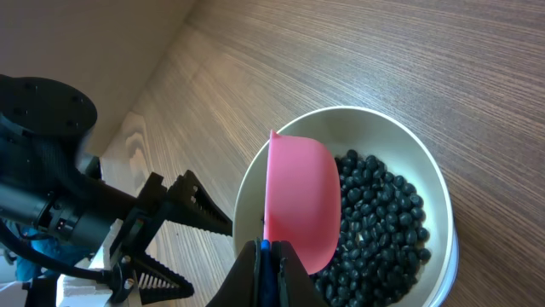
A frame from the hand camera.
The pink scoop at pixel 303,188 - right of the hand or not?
Yes
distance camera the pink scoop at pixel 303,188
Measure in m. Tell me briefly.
0.122 m, roughly.
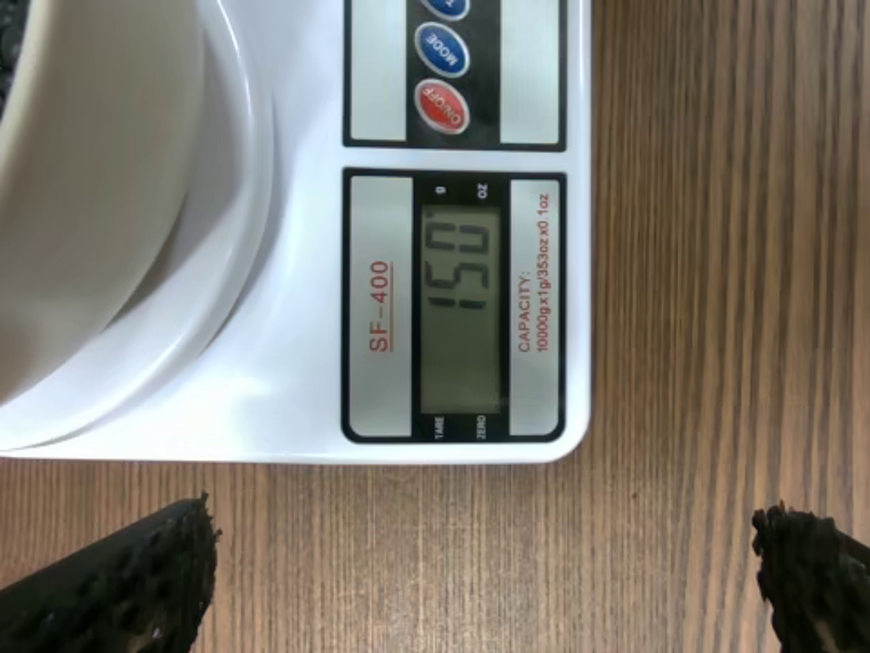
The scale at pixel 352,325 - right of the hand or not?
No
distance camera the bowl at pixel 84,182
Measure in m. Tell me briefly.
0.077 m, roughly.
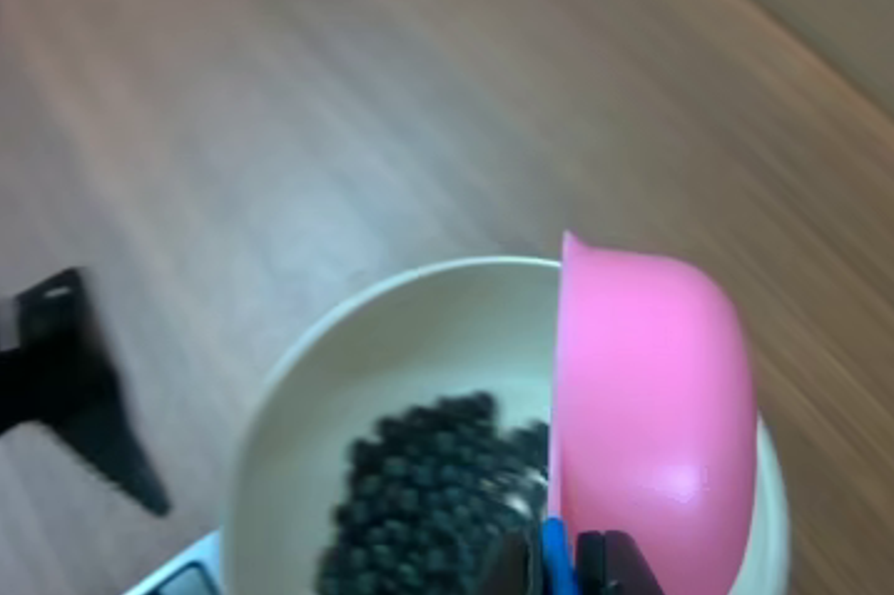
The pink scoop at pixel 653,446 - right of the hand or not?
Yes
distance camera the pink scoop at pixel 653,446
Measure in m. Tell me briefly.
0.117 m, roughly.
